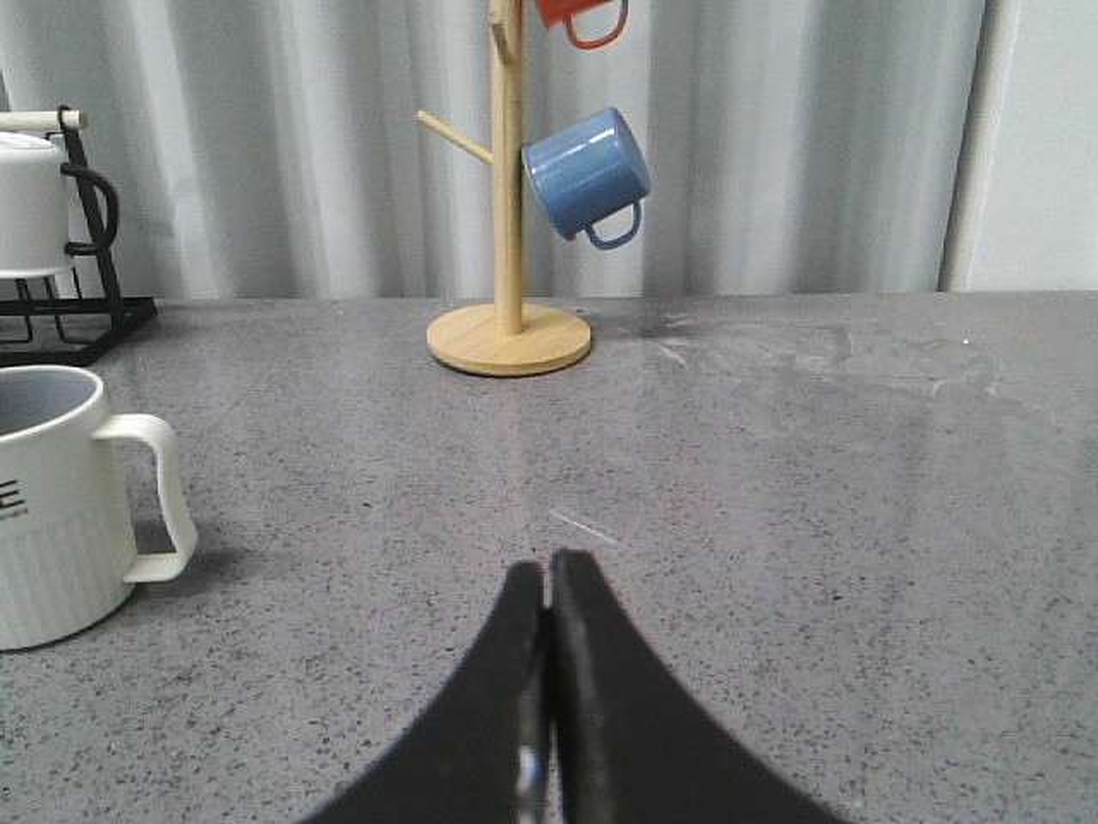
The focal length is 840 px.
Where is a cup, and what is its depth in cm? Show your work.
Pixel: (52, 517)
Opposite edges: (99, 376), (99, 622)
Size in pixels = 622 - 376 = 246 px
Real size: about 10.3 cm
Depth = focal length * real size / size in pixels = 840 * 10.3 / 246 = 35.2 cm
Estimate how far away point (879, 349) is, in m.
0.629
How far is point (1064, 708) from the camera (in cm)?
30.7
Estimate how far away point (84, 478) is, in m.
0.340
